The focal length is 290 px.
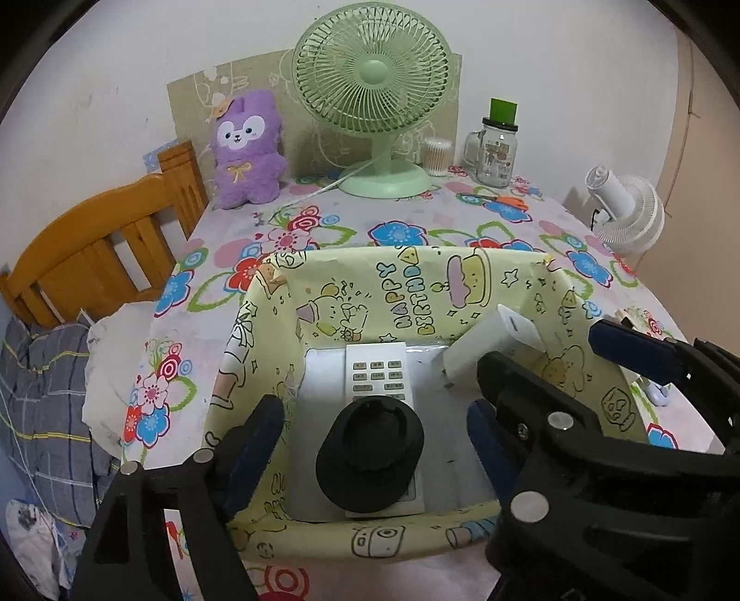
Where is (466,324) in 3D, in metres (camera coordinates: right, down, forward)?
(0.070, 0.001, 0.203)

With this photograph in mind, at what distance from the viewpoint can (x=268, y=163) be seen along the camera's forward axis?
40.8 cm

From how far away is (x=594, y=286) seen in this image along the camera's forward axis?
0.292 meters

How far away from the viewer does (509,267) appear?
17.1 centimetres

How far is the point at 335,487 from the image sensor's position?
133mm

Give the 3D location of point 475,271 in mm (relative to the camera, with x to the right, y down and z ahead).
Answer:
(66, -33, 173)

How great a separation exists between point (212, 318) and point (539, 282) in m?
0.300

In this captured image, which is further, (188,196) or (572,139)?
(572,139)

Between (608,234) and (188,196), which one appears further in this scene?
(608,234)

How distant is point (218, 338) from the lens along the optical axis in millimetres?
248

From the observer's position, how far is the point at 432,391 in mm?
201

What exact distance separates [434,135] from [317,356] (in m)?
0.563

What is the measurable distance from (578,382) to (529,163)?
2.388ft

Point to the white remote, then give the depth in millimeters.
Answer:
[379, 375], 188 millimeters

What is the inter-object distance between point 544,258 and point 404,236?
0.695 ft

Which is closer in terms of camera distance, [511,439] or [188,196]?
[511,439]

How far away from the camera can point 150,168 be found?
39.0cm

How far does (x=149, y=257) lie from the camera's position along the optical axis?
512 mm
